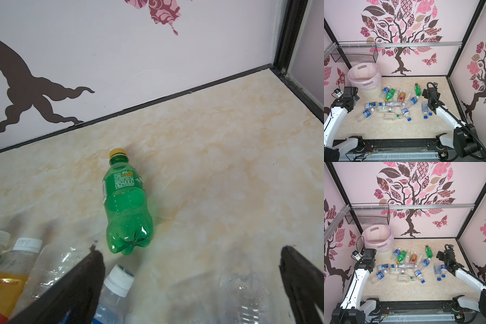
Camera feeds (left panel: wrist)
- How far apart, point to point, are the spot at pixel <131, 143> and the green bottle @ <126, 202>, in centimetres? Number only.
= 16.4
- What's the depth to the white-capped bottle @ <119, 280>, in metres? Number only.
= 0.230
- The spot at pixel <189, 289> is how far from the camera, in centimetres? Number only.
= 23.7
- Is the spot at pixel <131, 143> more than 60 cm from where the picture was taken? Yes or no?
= No.
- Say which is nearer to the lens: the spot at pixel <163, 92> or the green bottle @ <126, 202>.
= green bottle @ <126, 202>
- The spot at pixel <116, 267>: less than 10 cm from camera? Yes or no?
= No.
